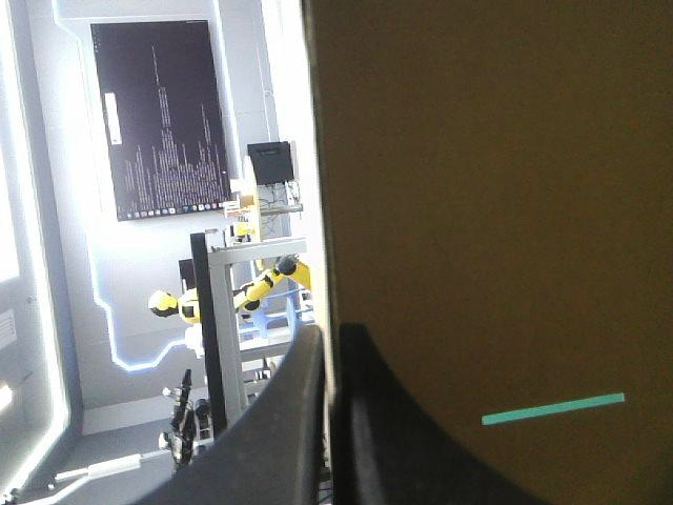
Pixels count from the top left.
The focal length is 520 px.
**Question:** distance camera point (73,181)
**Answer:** Depth: 5391 mm.

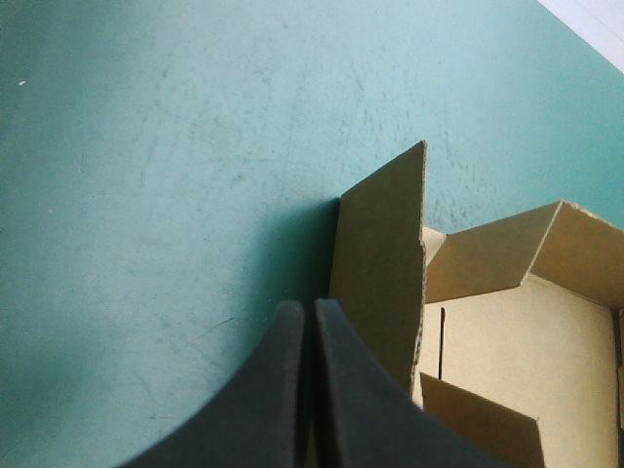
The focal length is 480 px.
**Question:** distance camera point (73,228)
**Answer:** Depth: 261 mm.

